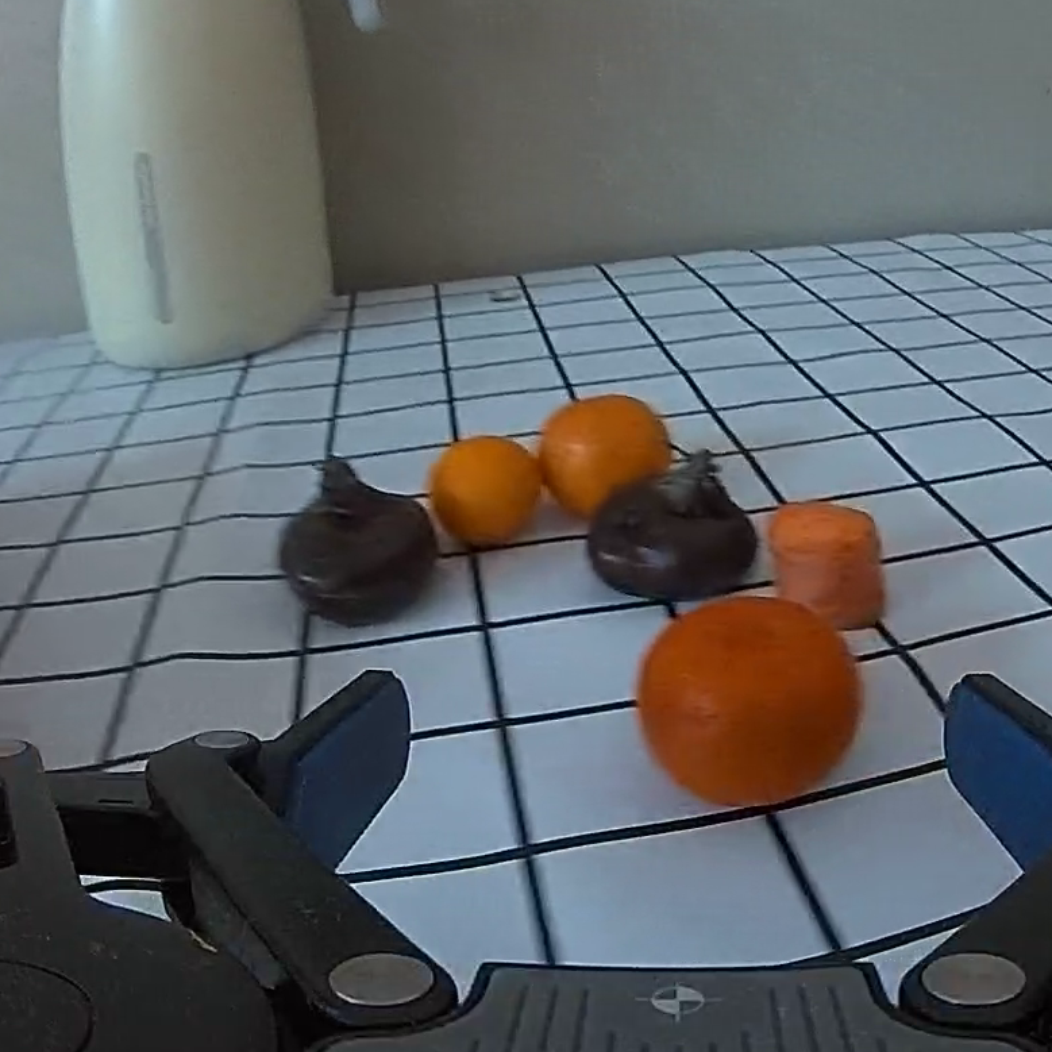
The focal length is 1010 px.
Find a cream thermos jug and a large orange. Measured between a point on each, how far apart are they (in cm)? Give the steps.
Cream thermos jug: pixel (195, 192), depth ≈ 41.1 cm
Large orange: pixel (750, 685), depth ≈ 17.7 cm
Difference across the image ≈ 28.1 cm
Depth difference = 41.1 - 17.7 = 23.4 cm
Total distance = sqrt(difference across the image^2 + depth difference^2) = sqrt(28.1^2 + 23.4^2) = 36.6 cm
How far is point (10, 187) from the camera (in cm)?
48.7
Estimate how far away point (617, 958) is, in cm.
15.5
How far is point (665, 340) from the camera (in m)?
0.45
